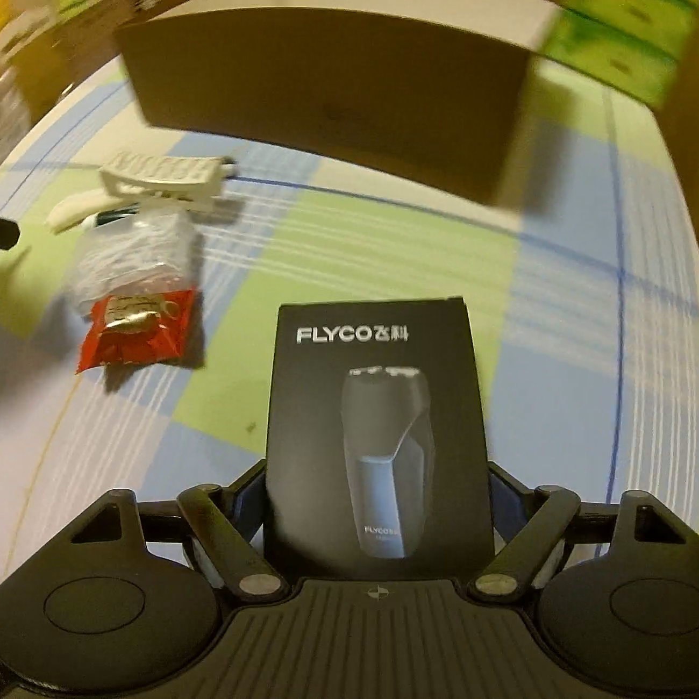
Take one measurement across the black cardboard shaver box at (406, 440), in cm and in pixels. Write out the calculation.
Actual size ~ 6.8 cm
Edge pixels: (267, 447), (484, 437)
Size in the image = sqrt((484 - 267)**2 + (447 - 437)**2) = 217 px
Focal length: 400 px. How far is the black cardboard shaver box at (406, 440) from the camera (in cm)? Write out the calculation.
Distance = focal length * actual size / size in the image = 400 * 6.8 / 217 = 12.5 cm
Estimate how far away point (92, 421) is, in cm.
18.1
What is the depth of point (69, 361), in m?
0.195
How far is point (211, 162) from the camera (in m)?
0.212
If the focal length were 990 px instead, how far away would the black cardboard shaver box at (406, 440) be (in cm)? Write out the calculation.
Distance = focal length * actual size / size in the image = 990 * 6.8 / 217 = 31.0 cm
